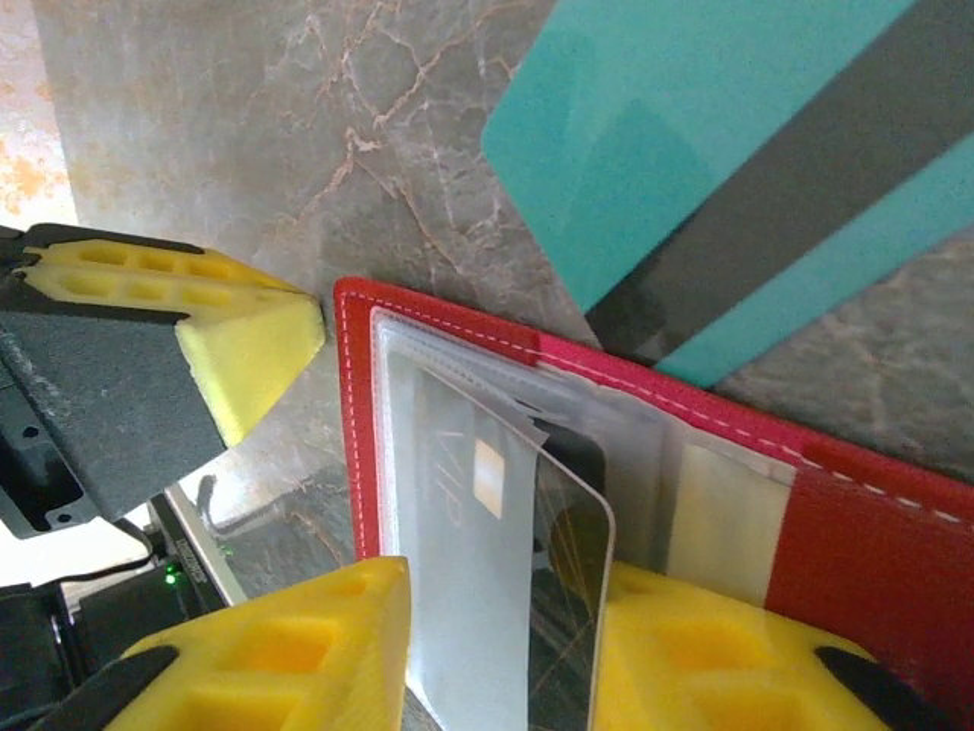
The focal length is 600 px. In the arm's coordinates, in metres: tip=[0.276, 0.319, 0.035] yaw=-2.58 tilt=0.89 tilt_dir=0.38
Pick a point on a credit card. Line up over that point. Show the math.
Credit card: pixel (487, 518)
Where the gripper would land: (520, 571)
Offset right in the picture ≈ -0.008 m
Offset up in the picture ≈ 0.005 m
Picture right, in the arm's axes = (cos(yaw), sin(yaw)) = (cos(-2.58), sin(-2.58)) = (-0.846, -0.533)
Picture up, in the arm's axes = (-sin(yaw), cos(yaw)) = (0.533, -0.846)
Move = offset right · picture right + offset up · picture up = -0.008 · (-0.846, -0.533) + 0.005 · (0.533, -0.846) = (0.009, 0.000) m
New position = tip + move = (0.276, 0.319) + (0.009, 0.000) = (0.285, 0.319) m
Distance to move = √(0.009² + 0.000²) = 0.009 m
Lined up before the move (within 0.02 m)? 0.009 < 0.02, so yes
